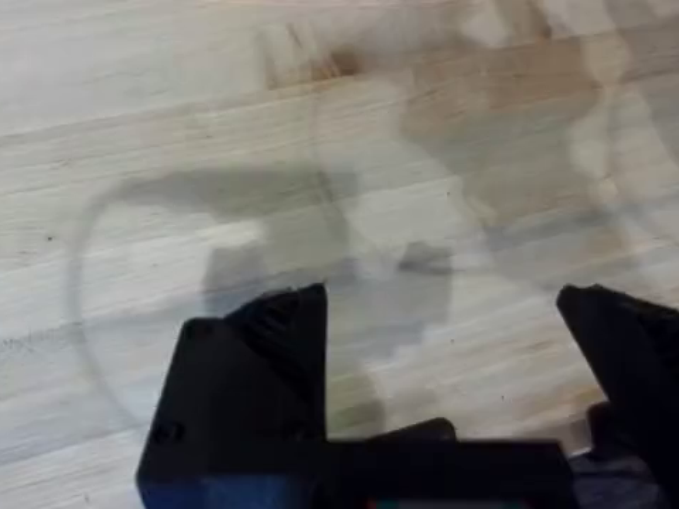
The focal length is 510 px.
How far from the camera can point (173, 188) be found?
0.38 meters

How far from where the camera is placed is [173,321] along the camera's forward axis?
38.6 cm

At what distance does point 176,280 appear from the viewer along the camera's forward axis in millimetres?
384

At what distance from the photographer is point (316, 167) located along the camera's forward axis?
39.8cm

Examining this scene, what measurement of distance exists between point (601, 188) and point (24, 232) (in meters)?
0.46

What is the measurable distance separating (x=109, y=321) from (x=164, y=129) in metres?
0.15

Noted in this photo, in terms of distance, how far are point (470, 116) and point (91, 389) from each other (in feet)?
1.19

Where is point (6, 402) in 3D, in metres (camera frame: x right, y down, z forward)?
(-0.242, 0.107, 0.367)

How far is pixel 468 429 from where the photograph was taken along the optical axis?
442mm

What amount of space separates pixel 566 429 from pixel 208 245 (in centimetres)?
34.9

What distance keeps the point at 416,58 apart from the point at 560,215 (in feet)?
0.59

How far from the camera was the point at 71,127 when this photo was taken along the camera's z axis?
1.187ft

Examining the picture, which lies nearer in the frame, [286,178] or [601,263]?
[286,178]

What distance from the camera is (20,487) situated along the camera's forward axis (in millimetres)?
373

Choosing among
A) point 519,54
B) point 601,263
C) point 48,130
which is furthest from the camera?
point 601,263

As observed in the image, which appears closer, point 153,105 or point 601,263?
point 153,105

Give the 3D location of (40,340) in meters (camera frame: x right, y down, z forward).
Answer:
(-0.217, 0.062, 0.368)

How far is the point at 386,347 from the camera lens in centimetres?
42.1

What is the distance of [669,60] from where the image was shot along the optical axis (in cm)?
45.2

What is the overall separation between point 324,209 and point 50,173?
199 millimetres

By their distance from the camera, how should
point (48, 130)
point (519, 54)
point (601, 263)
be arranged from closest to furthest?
point (48, 130)
point (519, 54)
point (601, 263)

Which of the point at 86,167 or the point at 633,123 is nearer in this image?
the point at 86,167

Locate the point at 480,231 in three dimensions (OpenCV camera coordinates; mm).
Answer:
(116, -19, 429)
